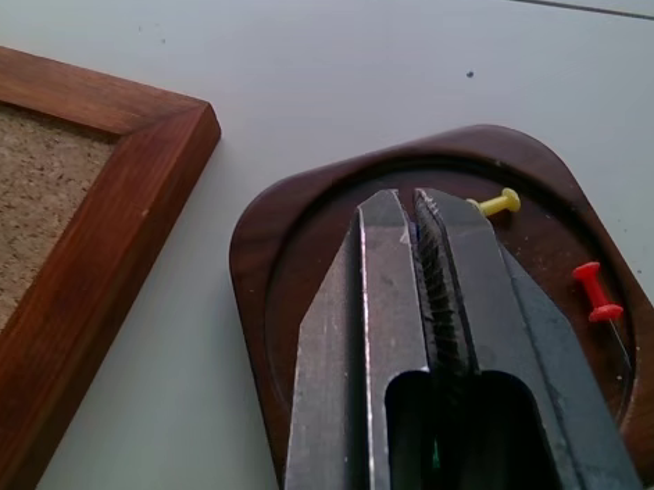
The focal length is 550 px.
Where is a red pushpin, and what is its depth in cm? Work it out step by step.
Position in the image: (607, 310)
Endpoints: (587, 264), (608, 320)
Size in pixels = sqrt((608 - 587)**2 + (320 - 264)**2) = 60 px
Actual size ~ 1.4 cm
Depth = focal length * actual size / size in pixels = 550 * 1.4 / 60 = 12.8 cm
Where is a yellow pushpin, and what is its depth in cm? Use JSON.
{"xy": [508, 200], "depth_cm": 14.4}
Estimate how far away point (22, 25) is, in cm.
19.5
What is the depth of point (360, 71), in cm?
18.3
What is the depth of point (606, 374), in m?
0.12
